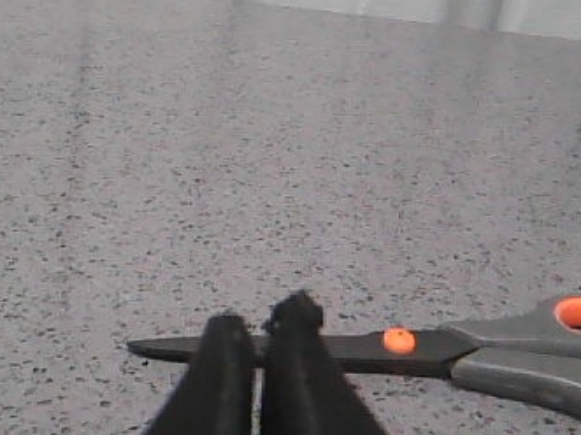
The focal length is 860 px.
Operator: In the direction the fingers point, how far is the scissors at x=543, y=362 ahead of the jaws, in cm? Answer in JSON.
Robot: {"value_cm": 12.2}
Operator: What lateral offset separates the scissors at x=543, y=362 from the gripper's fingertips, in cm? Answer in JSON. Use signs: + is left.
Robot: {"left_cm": -8.6}
